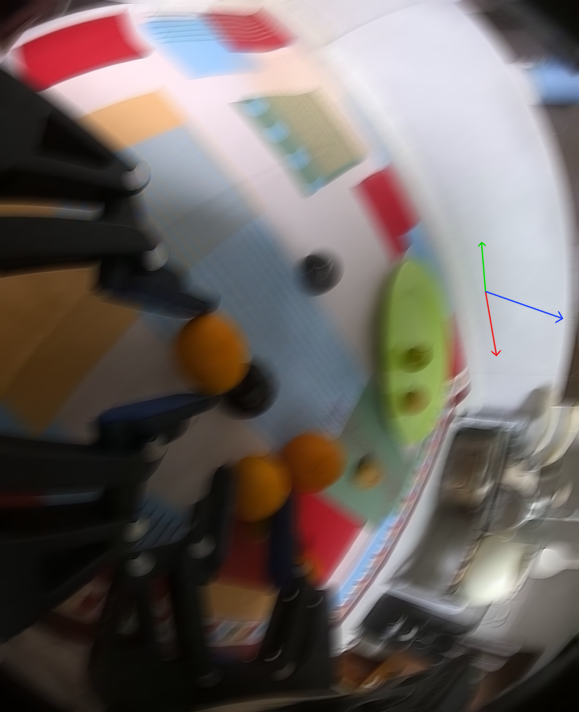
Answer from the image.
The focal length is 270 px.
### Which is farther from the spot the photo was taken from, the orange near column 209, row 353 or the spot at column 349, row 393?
The spot at column 349, row 393

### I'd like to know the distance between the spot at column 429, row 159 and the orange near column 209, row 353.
About 34.2 centimeters

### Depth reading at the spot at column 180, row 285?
About 9.3 centimeters

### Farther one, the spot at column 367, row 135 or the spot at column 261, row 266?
The spot at column 367, row 135

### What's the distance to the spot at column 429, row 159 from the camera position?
About 23.3 centimeters

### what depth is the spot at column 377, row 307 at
About 25.5 centimeters

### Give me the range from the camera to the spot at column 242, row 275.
About 15.7 centimeters

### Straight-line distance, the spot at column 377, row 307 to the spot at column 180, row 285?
About 21.1 centimeters

